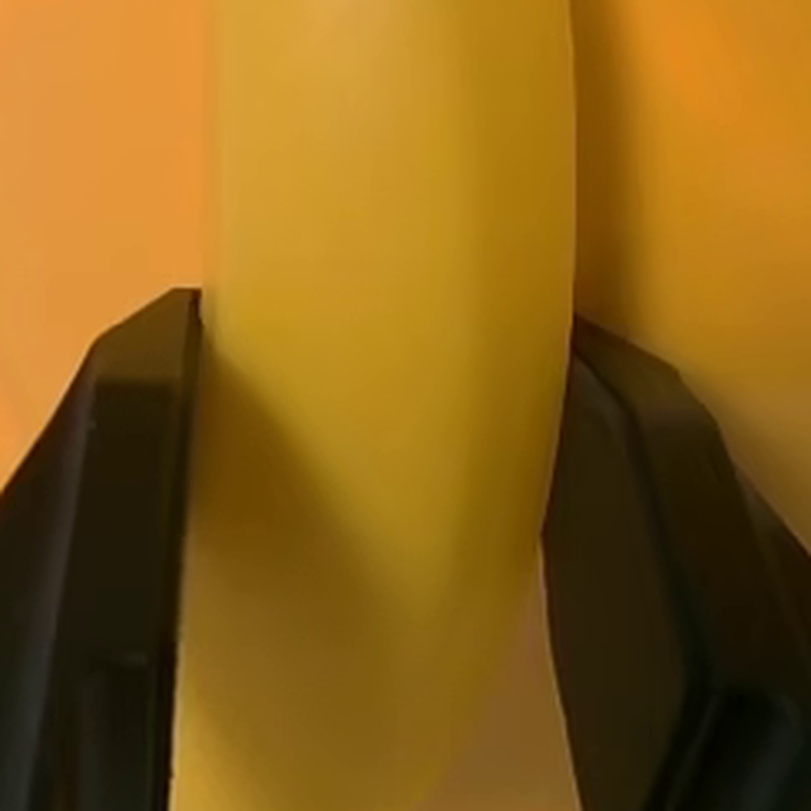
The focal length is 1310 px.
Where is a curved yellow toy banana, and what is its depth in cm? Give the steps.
Location: (392, 230)
Endpoints: (213, 238), (570, 258)
Apparent size = sqrt((570 - 213)^2 + (258 - 238)^2) = 358 px
True size: about 2.9 cm
Depth = focal length * true size / apparent size = 1310 * 2.9 / 358 = 10.6 cm
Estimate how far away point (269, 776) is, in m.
0.127
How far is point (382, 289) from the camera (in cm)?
10.3
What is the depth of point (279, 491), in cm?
11.3
